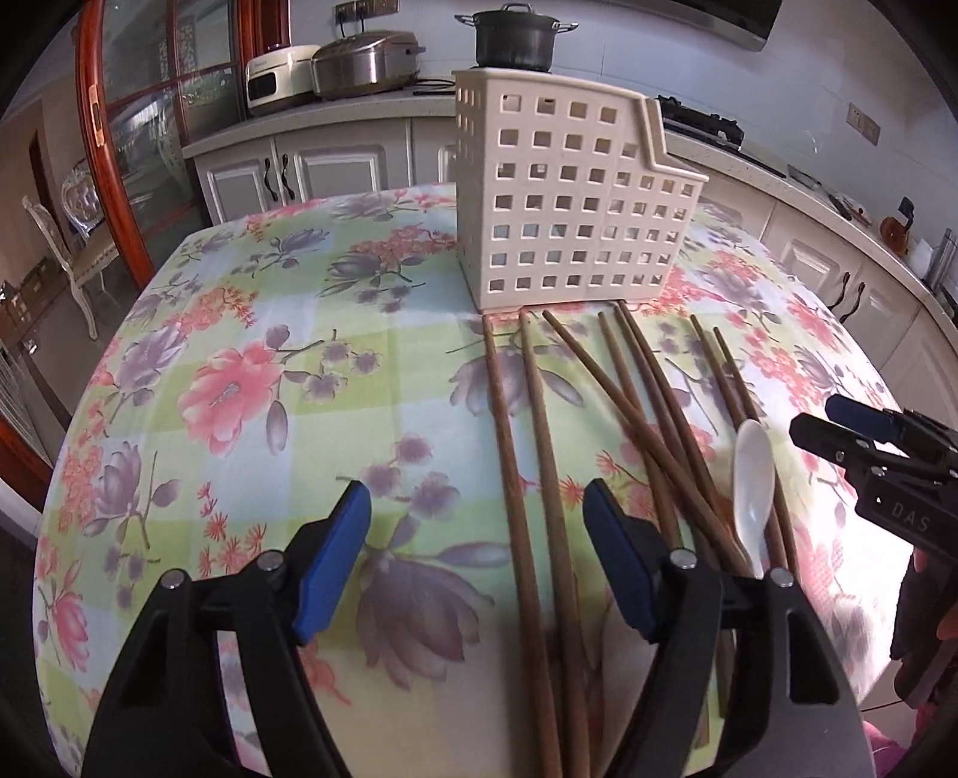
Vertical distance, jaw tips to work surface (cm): 2.5
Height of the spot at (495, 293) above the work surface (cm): 1.8
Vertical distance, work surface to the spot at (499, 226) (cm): 6.3
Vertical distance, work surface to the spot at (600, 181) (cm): 9.2
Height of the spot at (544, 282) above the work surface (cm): 2.2
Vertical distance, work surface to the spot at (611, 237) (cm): 5.6
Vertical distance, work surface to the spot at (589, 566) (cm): 0.0
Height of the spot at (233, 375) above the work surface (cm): 0.0
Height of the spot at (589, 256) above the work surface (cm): 4.3
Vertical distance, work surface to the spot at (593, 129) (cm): 12.3
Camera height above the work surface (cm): 14.8
